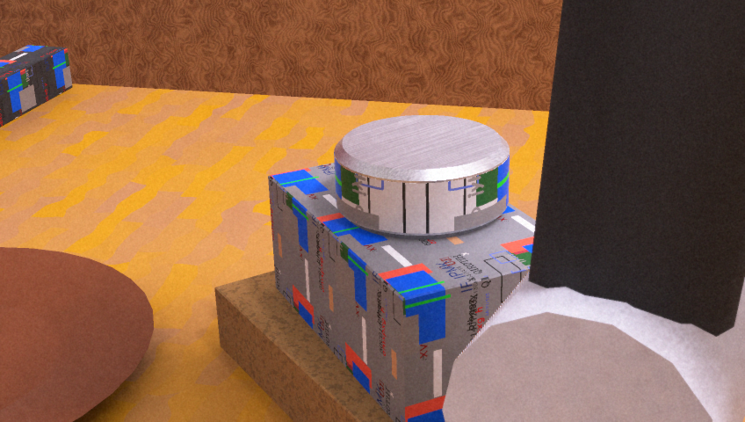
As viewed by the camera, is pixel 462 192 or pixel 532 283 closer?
pixel 532 283

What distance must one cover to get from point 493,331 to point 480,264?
18.6cm

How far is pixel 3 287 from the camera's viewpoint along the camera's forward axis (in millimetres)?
714

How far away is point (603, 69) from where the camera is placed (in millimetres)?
288

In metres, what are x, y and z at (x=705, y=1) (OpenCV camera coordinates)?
(0.080, -0.050, 0.271)

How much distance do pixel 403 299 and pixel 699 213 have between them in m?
0.20

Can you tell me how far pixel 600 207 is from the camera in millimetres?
301

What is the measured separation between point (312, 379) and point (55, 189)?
0.41 meters

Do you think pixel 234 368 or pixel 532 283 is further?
pixel 234 368

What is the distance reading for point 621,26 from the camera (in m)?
0.28

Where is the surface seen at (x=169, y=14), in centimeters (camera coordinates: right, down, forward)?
(-26.5, -25.7, 148.0)

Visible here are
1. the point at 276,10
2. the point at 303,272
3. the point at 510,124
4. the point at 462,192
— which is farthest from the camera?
the point at 276,10

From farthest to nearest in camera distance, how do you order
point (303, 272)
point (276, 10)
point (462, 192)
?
point (276, 10), point (303, 272), point (462, 192)

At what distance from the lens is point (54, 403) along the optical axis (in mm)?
583

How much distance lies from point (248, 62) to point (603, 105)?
121.8 centimetres

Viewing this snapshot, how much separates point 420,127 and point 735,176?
28.0 centimetres

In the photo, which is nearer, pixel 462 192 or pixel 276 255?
pixel 462 192

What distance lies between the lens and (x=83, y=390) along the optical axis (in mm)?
590

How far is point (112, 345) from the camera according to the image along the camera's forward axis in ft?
2.08

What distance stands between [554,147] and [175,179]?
620 mm

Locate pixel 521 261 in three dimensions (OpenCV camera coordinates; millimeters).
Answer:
(66, 22, 501)

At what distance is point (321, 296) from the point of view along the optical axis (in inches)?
22.24

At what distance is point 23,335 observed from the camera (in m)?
0.67
